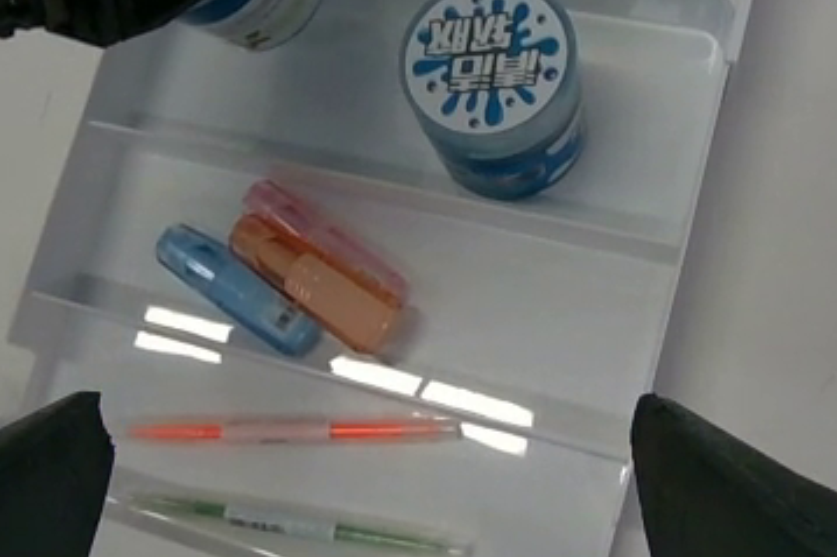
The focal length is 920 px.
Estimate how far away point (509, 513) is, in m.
0.36
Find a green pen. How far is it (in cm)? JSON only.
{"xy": [271, 518], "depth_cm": 37.7}
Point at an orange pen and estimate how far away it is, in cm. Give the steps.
Position in the image: (238, 429)
Opposite edges: (129, 431), (458, 431)
Apparent size = 458 - 129 = 329 px
Real size ≈ 14.5 cm
Depth = focal length × real size / apparent size = 920 × 14.5 / 329 = 40.5 cm
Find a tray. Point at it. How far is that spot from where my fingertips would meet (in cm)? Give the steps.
Where the fingertips would meet: pixel (366, 418), depth ≈ 14.9 cm
Tray: pixel (539, 294), depth ≈ 37.3 cm
Ahead = object depth - fingertip depth = 37.3 - 14.9 = 22.4 cm
Right of the fingertips ≈ 6.2 cm
Down from the fingertips ≈ -2.2 cm
Total distance = √(ahead² + right² + down²) = √(22.4² + 6.2² + (-2.2)²) = 23.3 cm
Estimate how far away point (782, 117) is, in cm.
36.9
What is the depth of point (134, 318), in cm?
41.1
